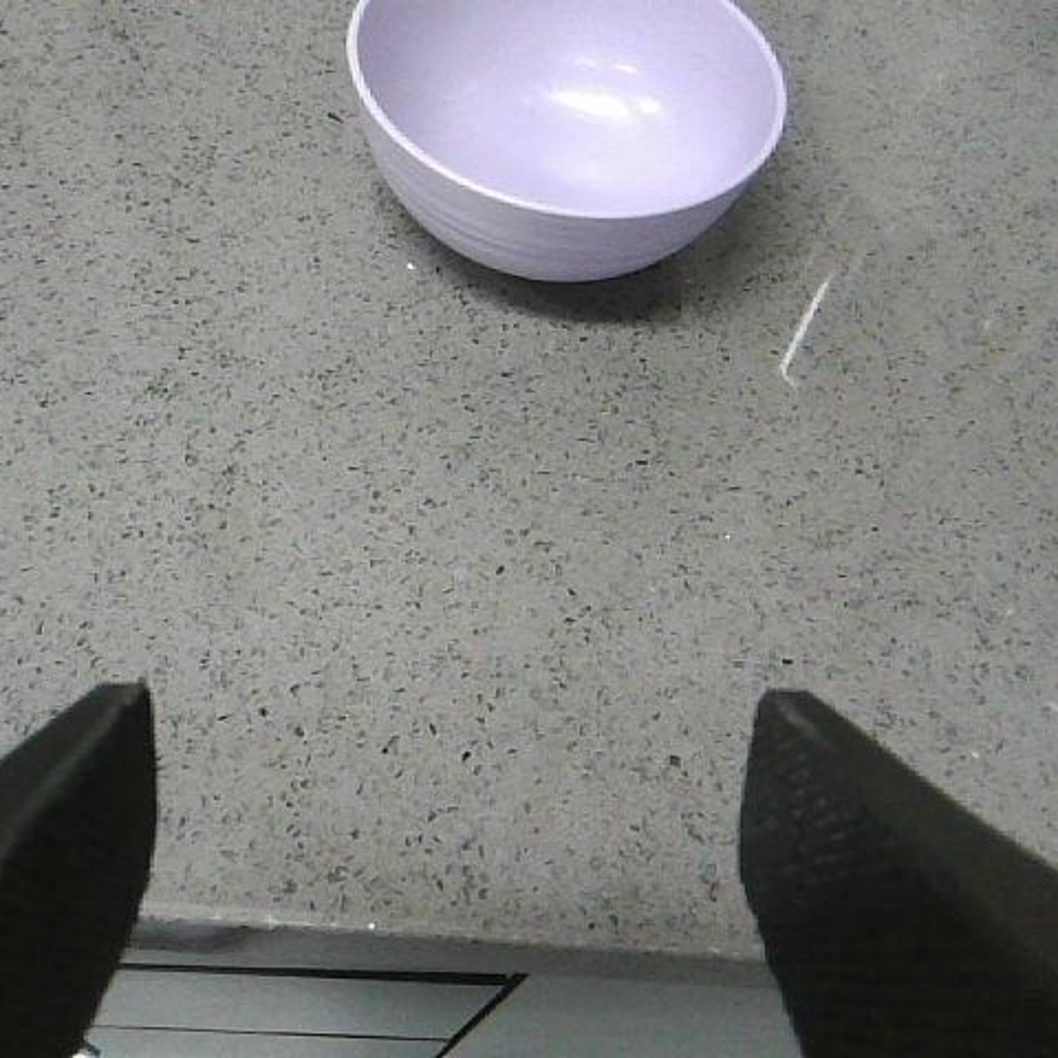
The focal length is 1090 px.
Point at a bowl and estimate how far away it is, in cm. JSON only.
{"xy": [565, 142], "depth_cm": 38.5}
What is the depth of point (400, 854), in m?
0.260
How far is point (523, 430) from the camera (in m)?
0.331
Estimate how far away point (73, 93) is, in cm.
38.9
